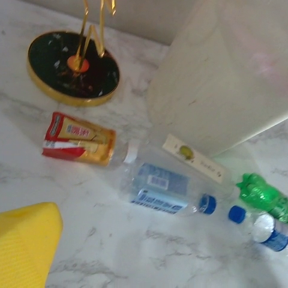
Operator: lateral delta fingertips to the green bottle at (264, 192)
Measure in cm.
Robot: 17.0 cm right
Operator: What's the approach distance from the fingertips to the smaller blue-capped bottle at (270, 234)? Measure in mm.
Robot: approx. 219 mm
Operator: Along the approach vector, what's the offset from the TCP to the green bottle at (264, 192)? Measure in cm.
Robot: approx. 28.4 cm
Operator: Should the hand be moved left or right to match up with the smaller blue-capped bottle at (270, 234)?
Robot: right
